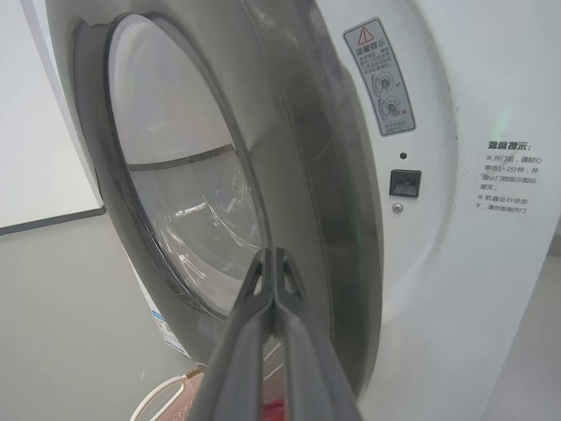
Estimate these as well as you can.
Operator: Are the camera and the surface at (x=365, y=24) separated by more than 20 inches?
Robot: nope
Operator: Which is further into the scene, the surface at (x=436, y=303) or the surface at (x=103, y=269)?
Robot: surface at (x=103, y=269)
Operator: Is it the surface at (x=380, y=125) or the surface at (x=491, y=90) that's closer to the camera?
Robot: surface at (x=491, y=90)
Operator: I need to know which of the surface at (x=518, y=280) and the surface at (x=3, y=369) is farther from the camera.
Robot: surface at (x=3, y=369)
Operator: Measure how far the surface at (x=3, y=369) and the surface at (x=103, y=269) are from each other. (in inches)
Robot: 16.1
